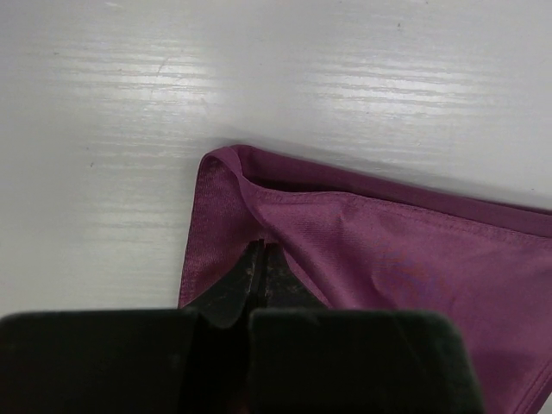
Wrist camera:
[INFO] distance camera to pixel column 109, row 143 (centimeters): 14.7
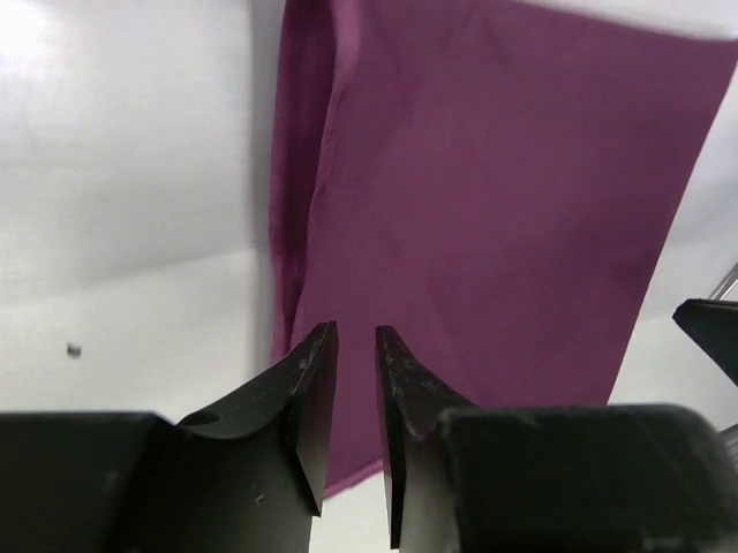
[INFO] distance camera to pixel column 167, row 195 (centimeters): 15.3
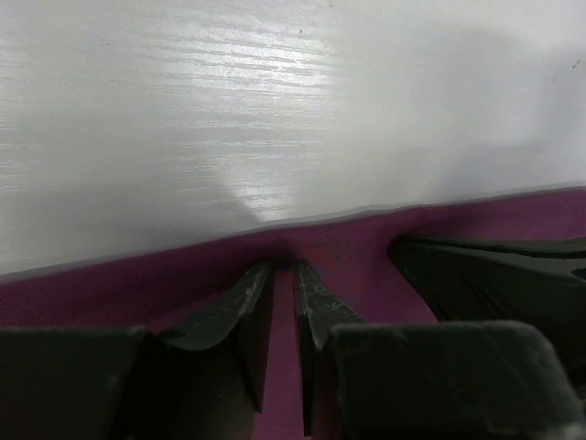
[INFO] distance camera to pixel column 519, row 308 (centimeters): 14.4
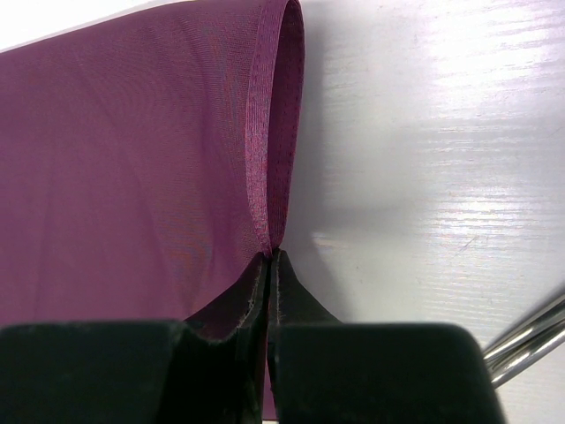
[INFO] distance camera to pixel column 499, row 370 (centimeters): 17.0
